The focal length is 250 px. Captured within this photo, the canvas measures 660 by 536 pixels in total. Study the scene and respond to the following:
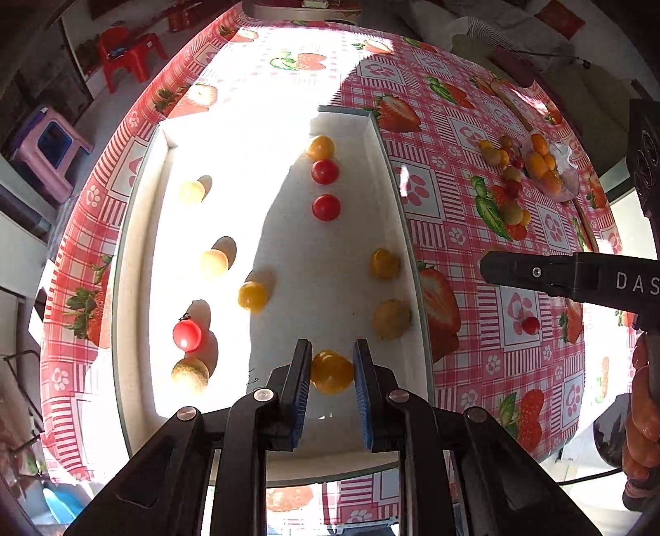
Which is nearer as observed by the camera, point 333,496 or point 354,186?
point 333,496

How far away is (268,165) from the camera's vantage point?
20.4cm

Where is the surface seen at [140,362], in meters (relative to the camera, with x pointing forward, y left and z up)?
(0.145, 0.144, -0.061)

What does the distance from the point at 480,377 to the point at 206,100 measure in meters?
0.42

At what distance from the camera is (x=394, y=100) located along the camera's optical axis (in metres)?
0.27

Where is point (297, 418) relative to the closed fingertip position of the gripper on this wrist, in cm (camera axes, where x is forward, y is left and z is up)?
(-6.0, 1.1, -0.8)

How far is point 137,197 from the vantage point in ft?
0.50

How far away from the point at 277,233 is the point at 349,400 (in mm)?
134

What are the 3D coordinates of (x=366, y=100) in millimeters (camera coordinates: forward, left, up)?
(261, -43, 227)

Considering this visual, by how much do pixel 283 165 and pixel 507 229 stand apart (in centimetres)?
24.9

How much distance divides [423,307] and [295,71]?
0.35m

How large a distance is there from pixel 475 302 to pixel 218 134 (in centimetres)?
29.1

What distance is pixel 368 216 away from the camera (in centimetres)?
20.5

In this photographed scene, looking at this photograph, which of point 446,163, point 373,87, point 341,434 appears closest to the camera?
point 341,434

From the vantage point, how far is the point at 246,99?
0.767ft

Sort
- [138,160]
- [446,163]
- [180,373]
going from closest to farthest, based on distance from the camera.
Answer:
[180,373]
[138,160]
[446,163]

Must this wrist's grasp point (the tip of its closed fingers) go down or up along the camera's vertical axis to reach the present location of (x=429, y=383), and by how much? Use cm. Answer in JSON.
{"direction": "down", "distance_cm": 3.2}

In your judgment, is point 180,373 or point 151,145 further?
point 151,145

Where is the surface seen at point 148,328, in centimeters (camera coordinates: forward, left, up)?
(15.3, 13.9, -3.6)

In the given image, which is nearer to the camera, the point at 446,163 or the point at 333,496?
the point at 333,496

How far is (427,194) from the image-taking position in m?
0.23

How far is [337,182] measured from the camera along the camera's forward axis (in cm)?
21.0

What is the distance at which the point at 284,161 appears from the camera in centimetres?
20.8

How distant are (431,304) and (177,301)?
0.20m

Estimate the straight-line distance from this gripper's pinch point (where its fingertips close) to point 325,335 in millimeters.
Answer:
44

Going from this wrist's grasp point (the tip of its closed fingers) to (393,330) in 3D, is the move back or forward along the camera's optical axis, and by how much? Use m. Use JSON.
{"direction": "forward", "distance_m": 0.035}

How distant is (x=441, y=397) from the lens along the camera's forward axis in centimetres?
17.8
